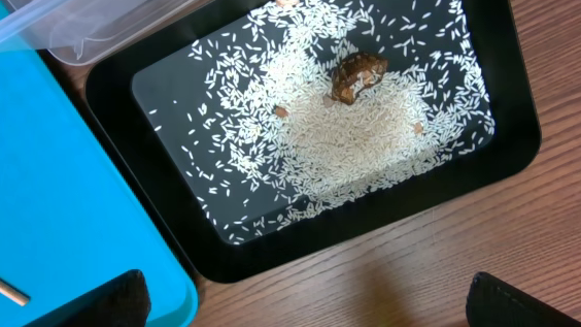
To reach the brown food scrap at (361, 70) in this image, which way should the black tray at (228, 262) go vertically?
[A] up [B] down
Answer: [A] up
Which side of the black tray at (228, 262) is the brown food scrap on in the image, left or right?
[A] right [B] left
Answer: [A] right
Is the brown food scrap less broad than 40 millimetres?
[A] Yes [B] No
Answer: [A] Yes
